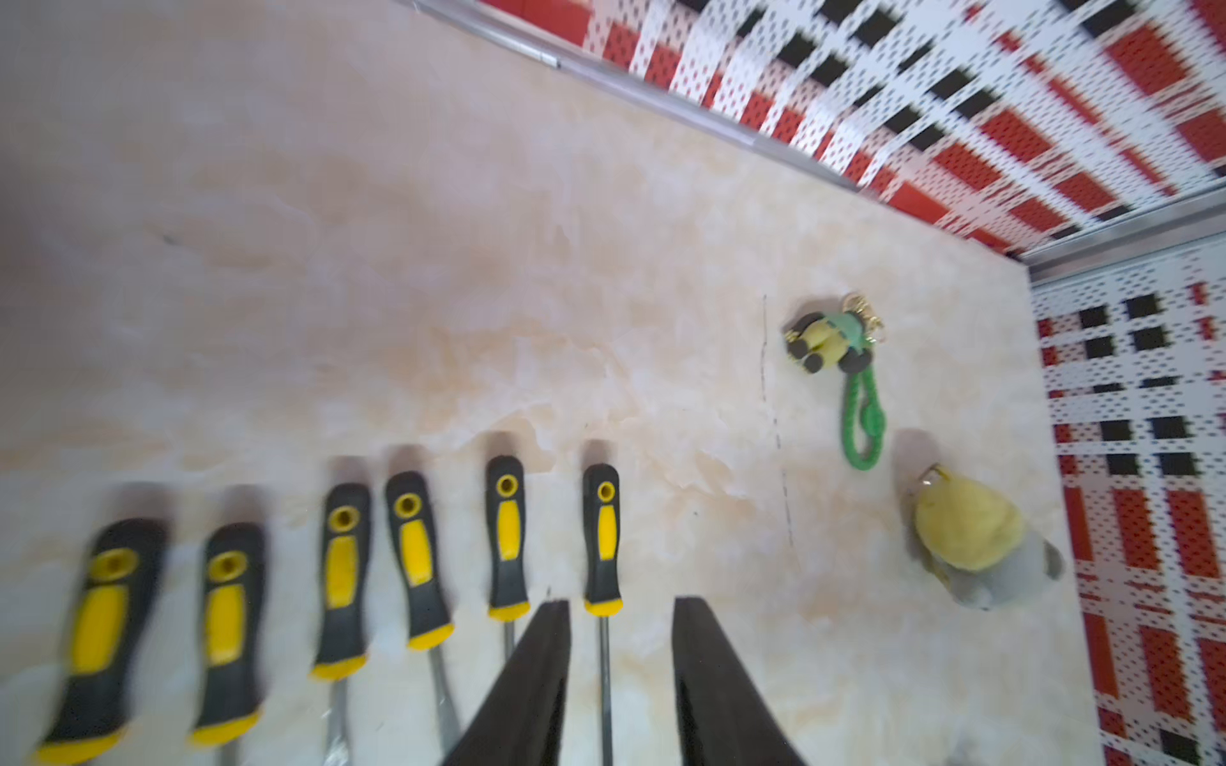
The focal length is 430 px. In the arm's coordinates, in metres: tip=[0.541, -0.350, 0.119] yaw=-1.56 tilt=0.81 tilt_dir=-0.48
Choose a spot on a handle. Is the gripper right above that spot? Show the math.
Handle: pixel (232, 597)
Where the gripper would land: (518, 557)
Gap right in the picture ≈ -0.092 m
Gap up in the picture ≈ -0.005 m
Picture right, in the arm's axes = (cos(yaw), sin(yaw)) = (cos(-1.56), sin(-1.56)) = (0.011, -1.000)
Picture up, in the arm's axes = (-sin(yaw), cos(yaw)) = (1.000, 0.011)
Move = gap right × picture right + gap up × picture up = -0.092 × (0.011, -1.000) + (-0.005) × (1.000, 0.011) = (-0.006, 0.092) m
Goal = tip + move = (0.541, -0.350) + (-0.006, 0.092) = (0.535, -0.258) m
Length of the move = √((-0.006)² + 0.092²) = 0.092 m
Lined up (within 0.02 m)? 0.092 ≥ 0.02, so no
